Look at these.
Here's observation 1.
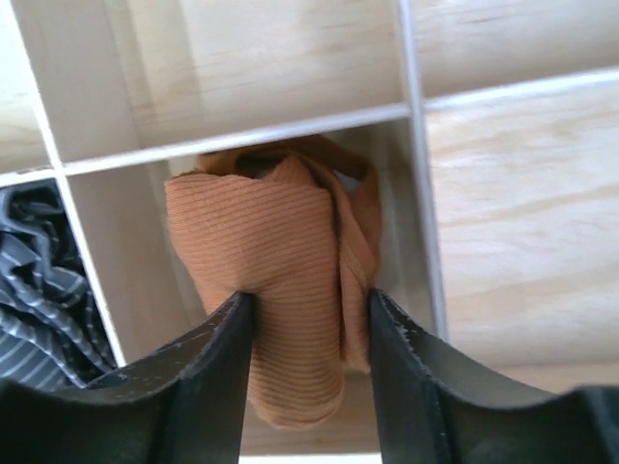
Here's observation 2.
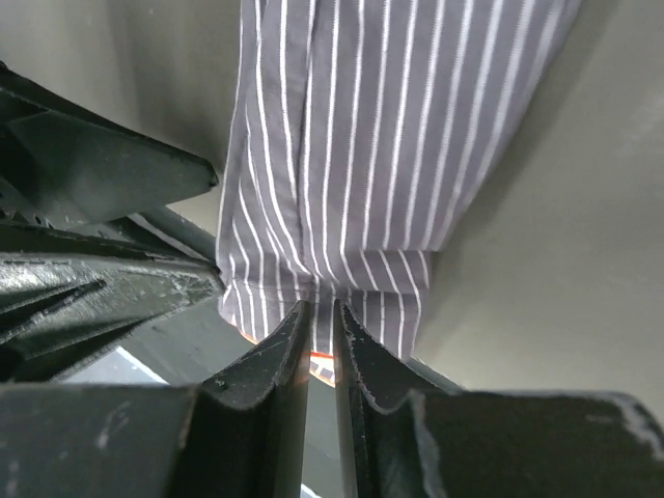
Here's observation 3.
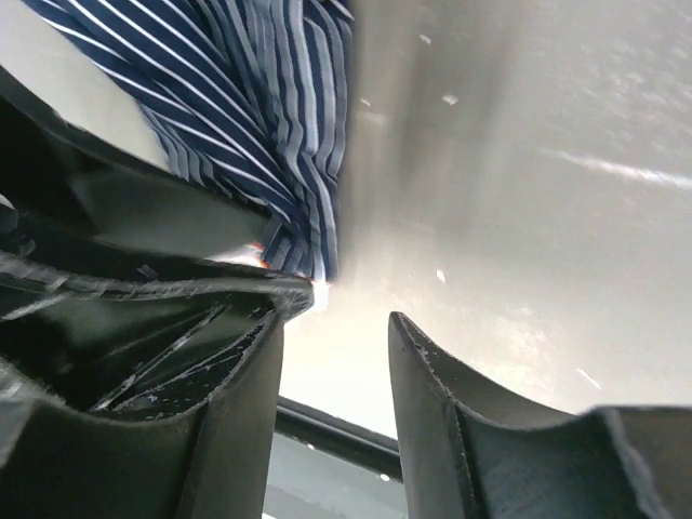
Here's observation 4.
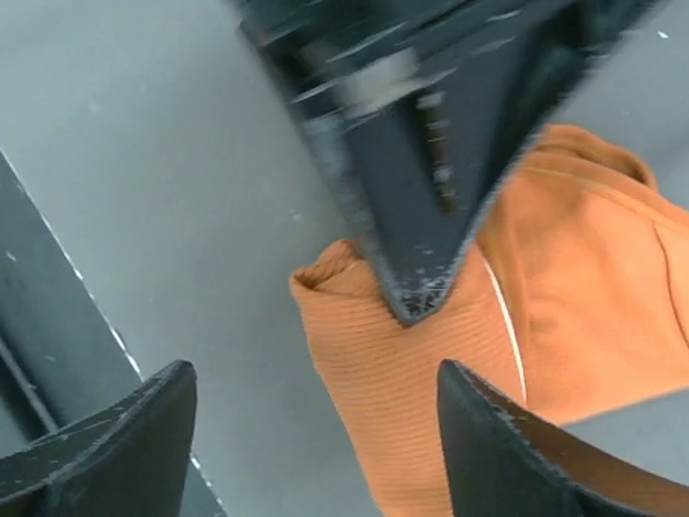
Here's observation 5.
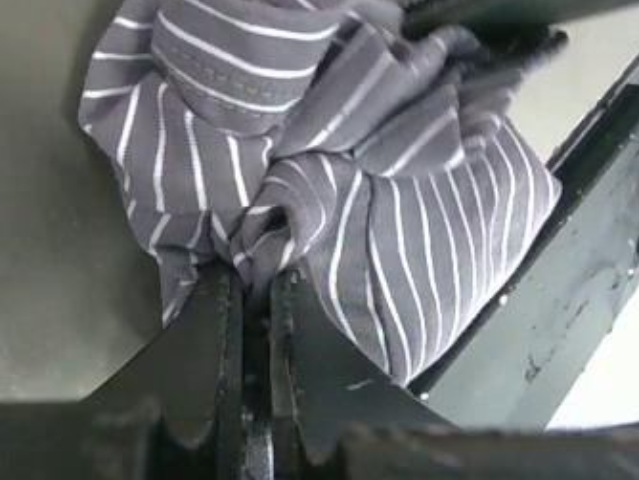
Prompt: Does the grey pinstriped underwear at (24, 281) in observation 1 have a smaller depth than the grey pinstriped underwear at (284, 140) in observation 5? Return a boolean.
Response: false

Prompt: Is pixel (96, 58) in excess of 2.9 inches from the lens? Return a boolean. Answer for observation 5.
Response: true

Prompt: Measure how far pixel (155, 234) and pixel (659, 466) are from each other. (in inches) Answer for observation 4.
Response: 7.5

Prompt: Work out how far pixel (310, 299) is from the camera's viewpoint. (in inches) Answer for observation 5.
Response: 4.7

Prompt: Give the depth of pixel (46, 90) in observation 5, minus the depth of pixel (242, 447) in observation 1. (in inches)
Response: -1.6

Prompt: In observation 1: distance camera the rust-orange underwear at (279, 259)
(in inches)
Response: 5.2

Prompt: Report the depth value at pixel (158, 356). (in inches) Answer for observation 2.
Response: 11.5

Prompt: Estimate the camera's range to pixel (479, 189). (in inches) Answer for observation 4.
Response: 6.0

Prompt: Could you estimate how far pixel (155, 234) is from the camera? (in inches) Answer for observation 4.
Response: 7.6

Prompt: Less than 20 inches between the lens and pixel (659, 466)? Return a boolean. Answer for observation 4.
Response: true

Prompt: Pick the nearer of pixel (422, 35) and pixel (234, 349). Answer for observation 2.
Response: pixel (422, 35)

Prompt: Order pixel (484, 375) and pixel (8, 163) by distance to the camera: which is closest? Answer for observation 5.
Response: pixel (8, 163)

